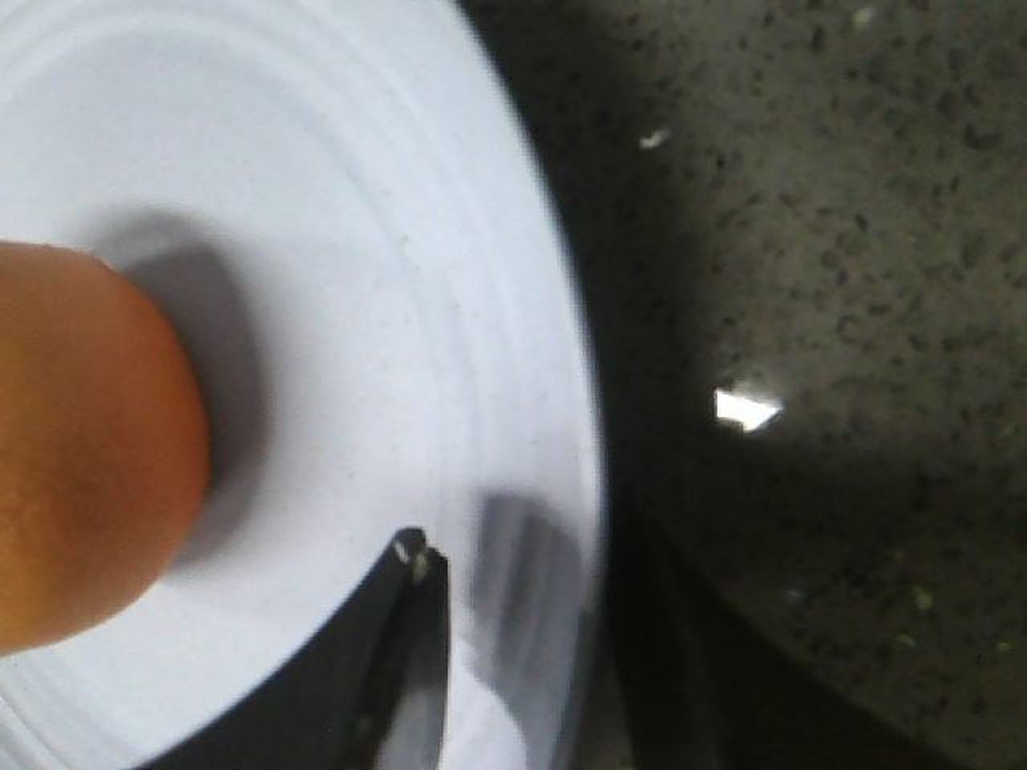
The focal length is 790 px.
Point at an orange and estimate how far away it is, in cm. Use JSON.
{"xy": [105, 437], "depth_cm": 12.5}
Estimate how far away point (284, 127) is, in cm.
13.9
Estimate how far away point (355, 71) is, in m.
0.12
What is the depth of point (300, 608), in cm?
15.3
